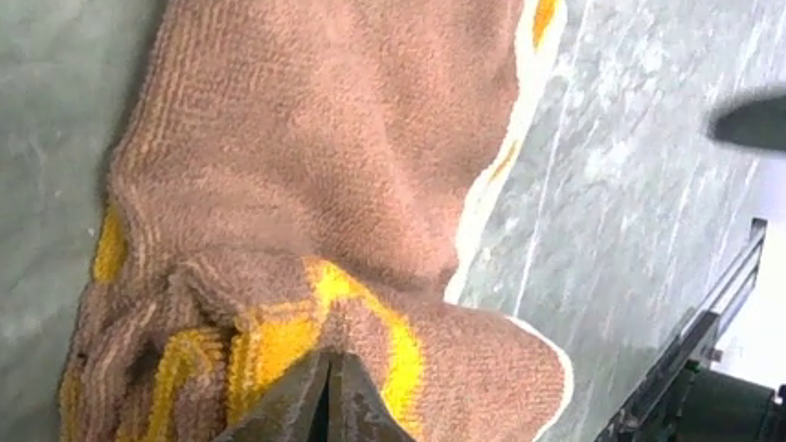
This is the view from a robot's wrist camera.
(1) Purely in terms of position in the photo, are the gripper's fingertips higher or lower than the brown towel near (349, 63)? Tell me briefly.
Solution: The gripper's fingertips are lower in the photo.
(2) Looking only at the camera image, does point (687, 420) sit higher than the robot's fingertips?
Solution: No.
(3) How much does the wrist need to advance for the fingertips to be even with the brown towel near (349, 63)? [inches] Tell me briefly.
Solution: Something like 1.8 inches.
